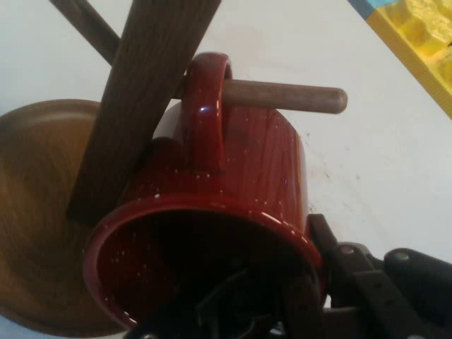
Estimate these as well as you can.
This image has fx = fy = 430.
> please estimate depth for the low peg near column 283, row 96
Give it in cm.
16.1 centimeters from the camera.
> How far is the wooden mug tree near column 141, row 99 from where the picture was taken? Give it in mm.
It's about 158 millimeters away.
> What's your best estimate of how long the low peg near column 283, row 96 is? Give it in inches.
1.8 inches end to end.
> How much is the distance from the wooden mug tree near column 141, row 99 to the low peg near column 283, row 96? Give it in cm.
That's roughly 5.3 centimeters.
